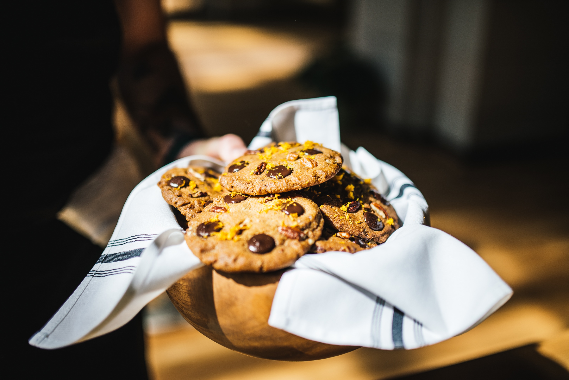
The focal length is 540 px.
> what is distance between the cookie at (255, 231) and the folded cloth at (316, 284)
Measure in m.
around 0.056 m
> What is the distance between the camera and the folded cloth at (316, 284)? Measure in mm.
around 330 mm
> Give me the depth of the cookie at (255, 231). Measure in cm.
around 35.6 cm
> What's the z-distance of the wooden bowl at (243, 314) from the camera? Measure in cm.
around 33.0 cm
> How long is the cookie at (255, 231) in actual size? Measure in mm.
around 90 mm
